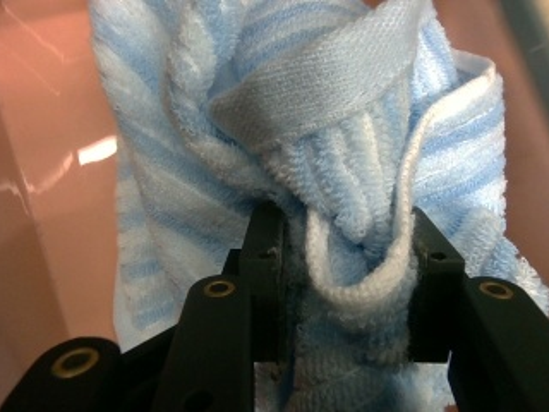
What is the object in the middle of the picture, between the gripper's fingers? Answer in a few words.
A blue and white striped towel
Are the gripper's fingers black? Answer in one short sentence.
Yes, the gripper's fingers are black.
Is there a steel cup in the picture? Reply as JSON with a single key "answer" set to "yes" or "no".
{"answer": "no"}
Estimate how far from the lens the blue striped towel located at [316, 146] is. In millimeters, please. A rough figure will do.
around 83 mm
Point [431, 349] vs point [131, 313], which is nearer the lens?
point [431, 349]
